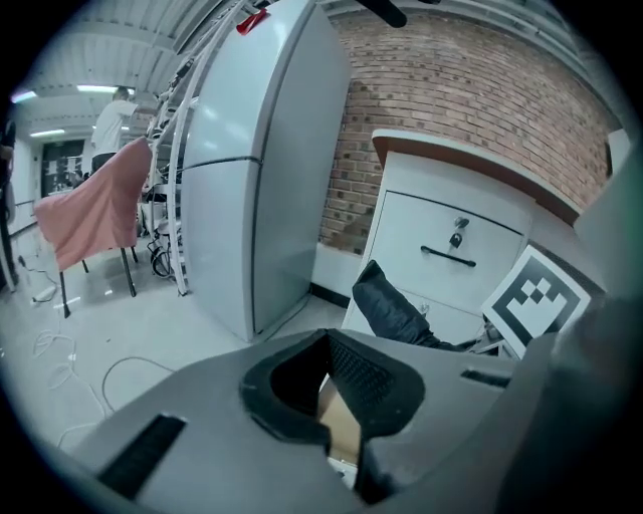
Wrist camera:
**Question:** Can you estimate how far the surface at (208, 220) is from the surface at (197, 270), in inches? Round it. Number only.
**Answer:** 12

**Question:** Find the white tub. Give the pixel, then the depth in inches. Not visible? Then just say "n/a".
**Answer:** n/a

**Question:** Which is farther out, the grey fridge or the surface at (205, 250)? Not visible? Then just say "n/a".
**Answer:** surface at (205, 250)

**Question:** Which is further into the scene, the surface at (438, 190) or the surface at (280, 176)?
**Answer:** surface at (280, 176)

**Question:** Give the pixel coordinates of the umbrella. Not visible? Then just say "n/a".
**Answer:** (387, 307)

